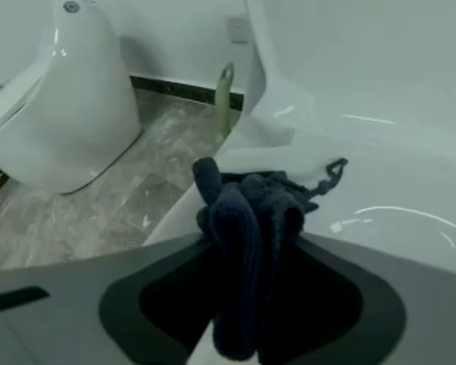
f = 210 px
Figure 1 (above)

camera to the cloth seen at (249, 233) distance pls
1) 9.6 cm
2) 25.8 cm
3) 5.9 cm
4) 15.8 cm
1) 9.6 cm

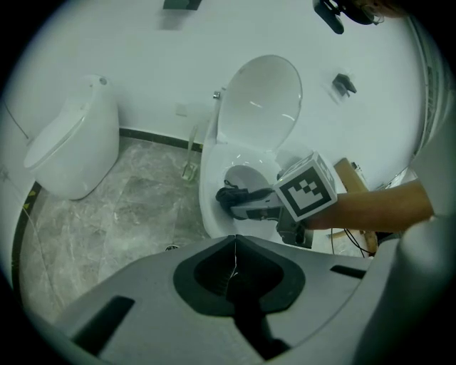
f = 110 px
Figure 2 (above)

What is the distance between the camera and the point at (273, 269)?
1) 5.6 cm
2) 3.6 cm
1) 5.6 cm

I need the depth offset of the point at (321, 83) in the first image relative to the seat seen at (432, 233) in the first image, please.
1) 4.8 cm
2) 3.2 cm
1) 4.8 cm

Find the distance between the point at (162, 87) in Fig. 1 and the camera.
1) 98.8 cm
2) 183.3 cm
1) 98.8 cm

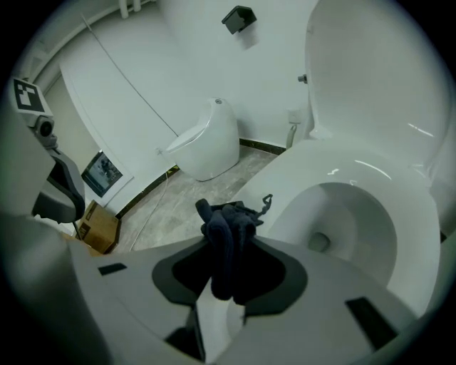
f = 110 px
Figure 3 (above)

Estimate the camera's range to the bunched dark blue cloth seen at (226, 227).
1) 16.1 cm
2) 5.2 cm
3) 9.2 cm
3) 9.2 cm

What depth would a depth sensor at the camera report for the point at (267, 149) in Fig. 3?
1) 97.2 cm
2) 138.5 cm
1) 97.2 cm

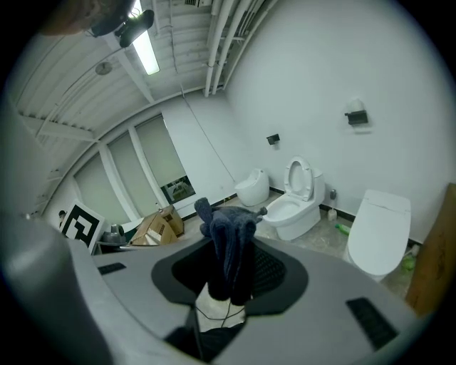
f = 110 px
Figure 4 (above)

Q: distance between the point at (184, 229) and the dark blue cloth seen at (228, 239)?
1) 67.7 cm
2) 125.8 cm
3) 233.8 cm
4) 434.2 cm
3) 233.8 cm

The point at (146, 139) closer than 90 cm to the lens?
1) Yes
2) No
2) No

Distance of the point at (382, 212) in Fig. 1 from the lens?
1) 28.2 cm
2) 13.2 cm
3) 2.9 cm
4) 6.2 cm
2) 13.2 cm

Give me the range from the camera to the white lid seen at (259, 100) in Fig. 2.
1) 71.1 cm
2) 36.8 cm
2) 36.8 cm

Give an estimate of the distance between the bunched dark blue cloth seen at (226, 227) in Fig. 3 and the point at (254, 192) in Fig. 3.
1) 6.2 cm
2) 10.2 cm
2) 10.2 cm

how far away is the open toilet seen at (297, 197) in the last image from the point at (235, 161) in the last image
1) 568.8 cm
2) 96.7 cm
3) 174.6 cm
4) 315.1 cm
3) 174.6 cm

